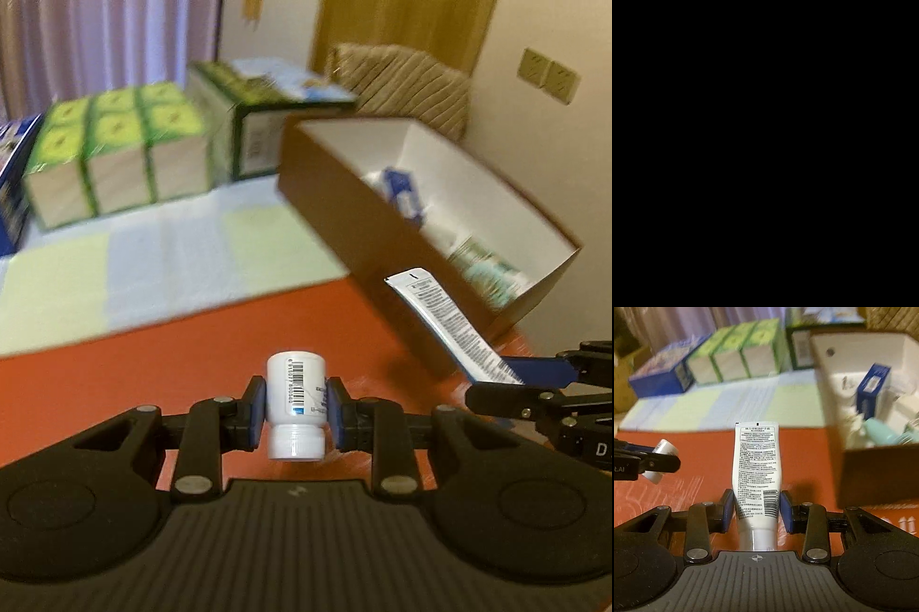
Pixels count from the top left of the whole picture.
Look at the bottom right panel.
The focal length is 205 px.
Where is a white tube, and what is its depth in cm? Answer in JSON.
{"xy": [756, 470], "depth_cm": 15.8}
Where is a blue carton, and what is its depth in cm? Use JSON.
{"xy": [871, 390], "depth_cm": 28.3}
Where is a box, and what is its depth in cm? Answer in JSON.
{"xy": [908, 470], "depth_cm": 17.0}
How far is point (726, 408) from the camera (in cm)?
46.0
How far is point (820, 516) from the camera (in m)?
0.083
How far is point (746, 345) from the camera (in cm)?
46.3
